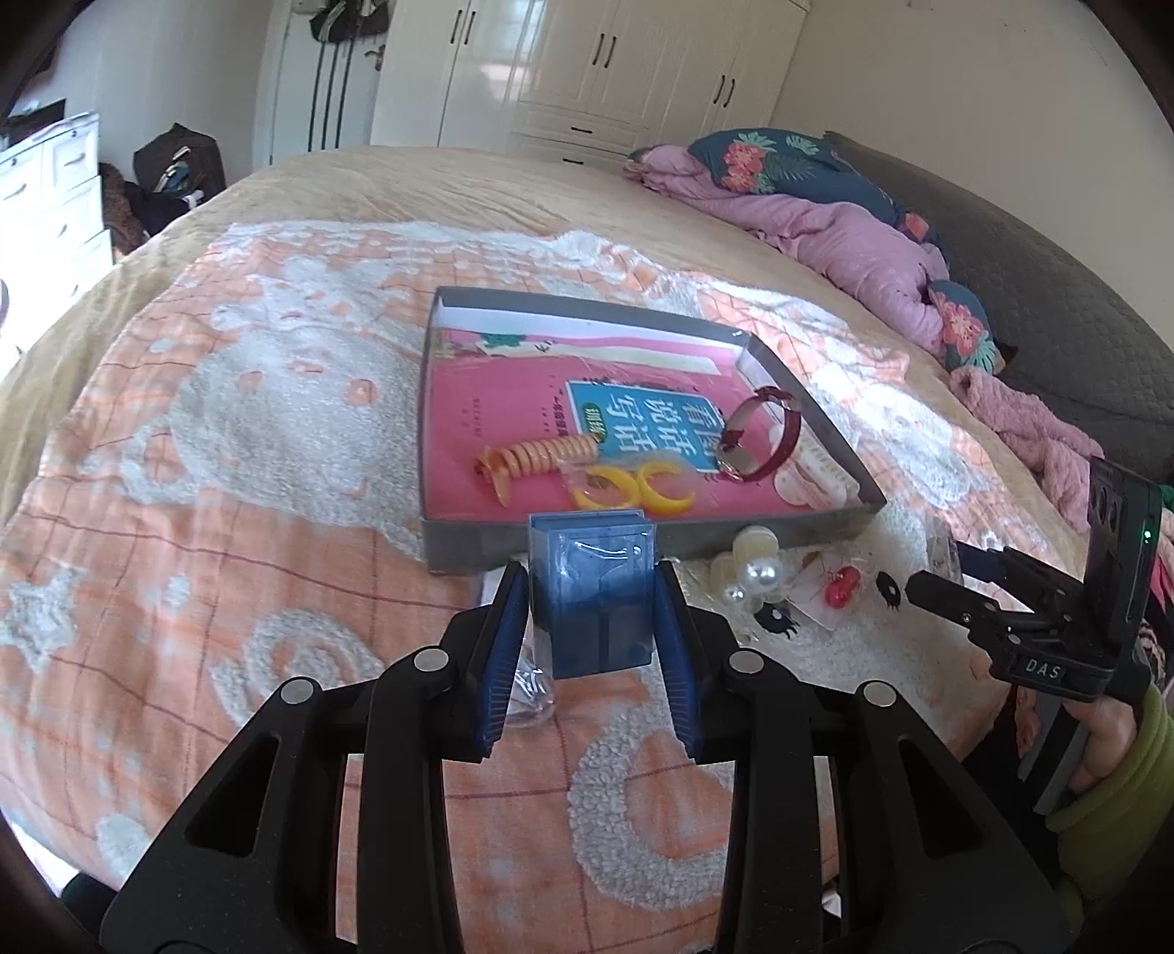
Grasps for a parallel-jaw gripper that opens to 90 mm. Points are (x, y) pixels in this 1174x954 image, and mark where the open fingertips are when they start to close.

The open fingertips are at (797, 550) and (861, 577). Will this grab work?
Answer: No

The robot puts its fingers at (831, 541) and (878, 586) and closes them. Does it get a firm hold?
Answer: No

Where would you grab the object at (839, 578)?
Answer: [[794, 567], [872, 631]]

